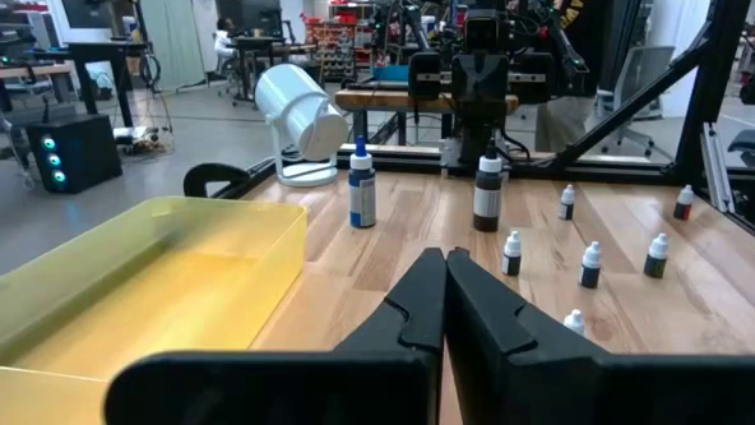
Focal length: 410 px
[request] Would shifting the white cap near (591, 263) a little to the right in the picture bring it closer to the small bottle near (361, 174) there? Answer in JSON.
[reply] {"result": "no"}
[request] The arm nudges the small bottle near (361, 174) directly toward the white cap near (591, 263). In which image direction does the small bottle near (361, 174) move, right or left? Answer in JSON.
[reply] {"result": "right"}
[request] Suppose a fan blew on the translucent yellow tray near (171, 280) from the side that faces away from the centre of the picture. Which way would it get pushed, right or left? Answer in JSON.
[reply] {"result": "right"}
